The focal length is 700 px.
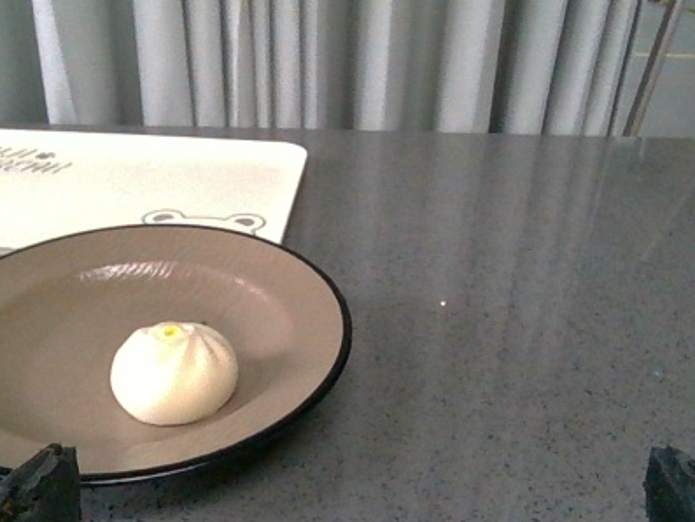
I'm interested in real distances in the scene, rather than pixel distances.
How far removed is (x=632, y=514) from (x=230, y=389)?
18.8cm

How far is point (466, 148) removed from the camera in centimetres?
77.3

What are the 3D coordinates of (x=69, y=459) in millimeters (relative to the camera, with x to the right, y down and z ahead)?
(-38, 27, 91)

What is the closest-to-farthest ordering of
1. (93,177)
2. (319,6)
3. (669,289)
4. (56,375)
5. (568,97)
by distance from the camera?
(56,375)
(669,289)
(93,177)
(319,6)
(568,97)

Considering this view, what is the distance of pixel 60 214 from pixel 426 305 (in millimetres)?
318

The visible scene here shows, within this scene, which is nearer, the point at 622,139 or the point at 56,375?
the point at 56,375

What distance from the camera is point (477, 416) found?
1.197 ft

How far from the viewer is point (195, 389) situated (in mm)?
301

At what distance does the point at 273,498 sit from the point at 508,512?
104 millimetres

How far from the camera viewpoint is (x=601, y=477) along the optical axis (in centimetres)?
33.0

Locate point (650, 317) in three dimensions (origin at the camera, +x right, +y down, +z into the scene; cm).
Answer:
(19.6, 3.8, 46.7)

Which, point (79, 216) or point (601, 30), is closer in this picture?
point (79, 216)

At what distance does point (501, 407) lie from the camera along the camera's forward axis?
14.66 inches

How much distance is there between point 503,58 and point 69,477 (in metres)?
0.794

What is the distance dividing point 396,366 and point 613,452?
0.120 m

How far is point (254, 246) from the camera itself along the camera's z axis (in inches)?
16.53

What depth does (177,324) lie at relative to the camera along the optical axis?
0.317m

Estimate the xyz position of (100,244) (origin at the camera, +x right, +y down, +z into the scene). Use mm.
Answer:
(-153, -10, 422)

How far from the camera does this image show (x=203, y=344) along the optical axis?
0.312 m

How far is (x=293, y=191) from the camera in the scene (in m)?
0.612

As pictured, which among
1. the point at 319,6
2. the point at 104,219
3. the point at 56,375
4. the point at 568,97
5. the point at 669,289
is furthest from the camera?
the point at 568,97

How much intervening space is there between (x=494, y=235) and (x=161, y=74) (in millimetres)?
429

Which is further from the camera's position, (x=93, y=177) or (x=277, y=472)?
(x=93, y=177)
